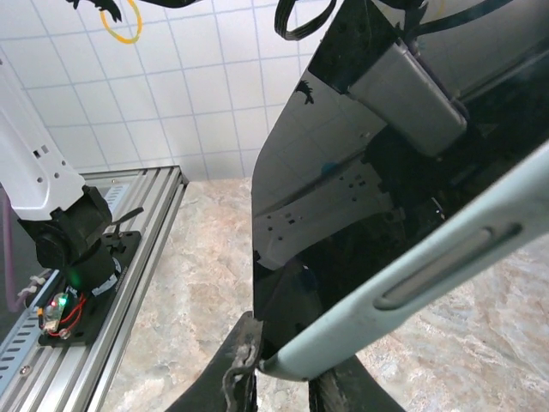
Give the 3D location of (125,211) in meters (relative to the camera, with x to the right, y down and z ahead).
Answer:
(-0.279, 0.009, 0.614)

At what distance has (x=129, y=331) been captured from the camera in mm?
415

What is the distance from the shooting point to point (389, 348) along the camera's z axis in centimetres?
36.7

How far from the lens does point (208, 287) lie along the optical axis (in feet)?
1.506

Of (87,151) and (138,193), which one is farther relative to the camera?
(87,151)

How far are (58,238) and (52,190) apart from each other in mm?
59

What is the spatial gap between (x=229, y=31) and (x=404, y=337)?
53.5 centimetres

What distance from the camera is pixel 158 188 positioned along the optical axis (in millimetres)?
671

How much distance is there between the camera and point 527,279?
1.382 ft

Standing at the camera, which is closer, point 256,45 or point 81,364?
point 81,364

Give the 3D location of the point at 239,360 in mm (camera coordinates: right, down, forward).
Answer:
(-8, 31, 67)

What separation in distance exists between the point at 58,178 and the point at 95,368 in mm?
219

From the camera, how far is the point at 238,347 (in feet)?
0.233

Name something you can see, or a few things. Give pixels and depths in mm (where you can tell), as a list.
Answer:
- dark screen [343,197]
- aluminium rail [129,302]: 451 mm

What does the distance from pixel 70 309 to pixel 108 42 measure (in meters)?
0.444

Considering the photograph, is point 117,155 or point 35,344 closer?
point 35,344

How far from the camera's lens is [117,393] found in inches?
13.97

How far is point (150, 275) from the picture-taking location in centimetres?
48.9
